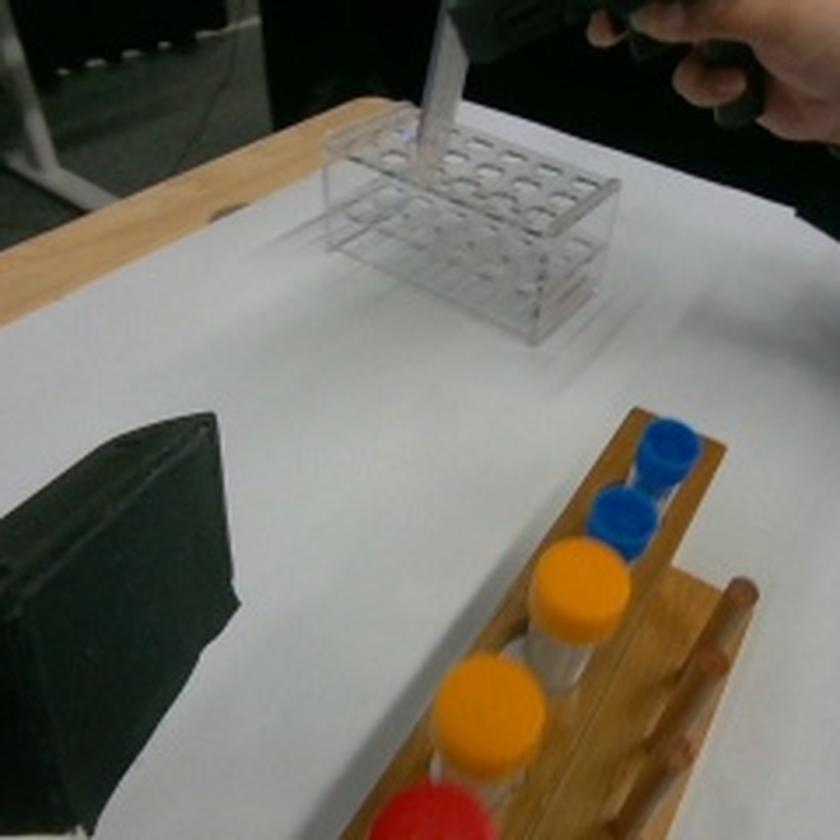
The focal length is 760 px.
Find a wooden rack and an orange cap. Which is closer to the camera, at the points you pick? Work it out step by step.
Wooden rack: at (600, 792), depth ~ 23.9 cm
Orange cap: at (579, 582), depth ~ 16.2 cm
Depths: 16.2 < 23.9
Closer to the camera: orange cap
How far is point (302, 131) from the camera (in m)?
0.654
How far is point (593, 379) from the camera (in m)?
0.411
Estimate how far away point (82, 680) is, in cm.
6.4
